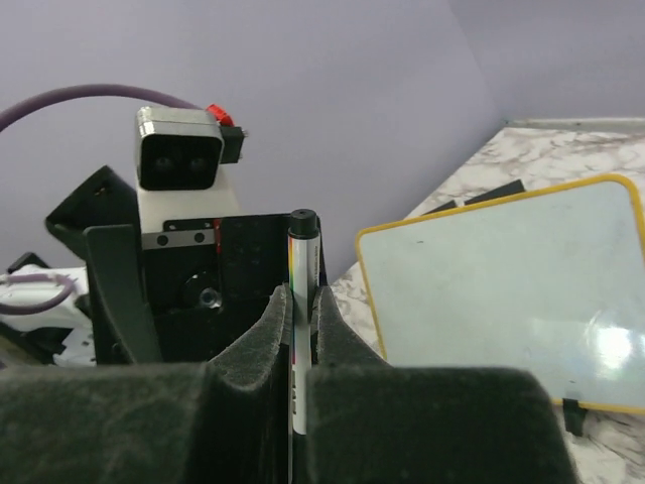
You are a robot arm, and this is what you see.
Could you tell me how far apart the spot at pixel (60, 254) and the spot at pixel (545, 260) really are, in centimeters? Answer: 70.8
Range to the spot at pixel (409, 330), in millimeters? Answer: 490
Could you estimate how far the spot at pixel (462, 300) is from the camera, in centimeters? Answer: 43.5
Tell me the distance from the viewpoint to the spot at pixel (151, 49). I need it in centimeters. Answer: 63.1
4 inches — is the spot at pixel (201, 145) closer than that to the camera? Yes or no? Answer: no
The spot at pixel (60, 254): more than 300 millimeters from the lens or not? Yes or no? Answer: yes
